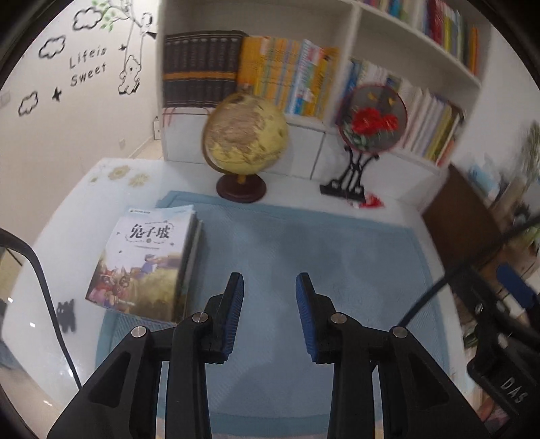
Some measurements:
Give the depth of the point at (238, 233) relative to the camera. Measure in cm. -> 43.9
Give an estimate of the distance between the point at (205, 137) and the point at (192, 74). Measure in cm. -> 23.0
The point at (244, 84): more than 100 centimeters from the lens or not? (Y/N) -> N.
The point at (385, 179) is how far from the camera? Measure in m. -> 0.598
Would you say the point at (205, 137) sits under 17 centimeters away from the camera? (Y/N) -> N.
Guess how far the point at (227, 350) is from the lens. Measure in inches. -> 2.8
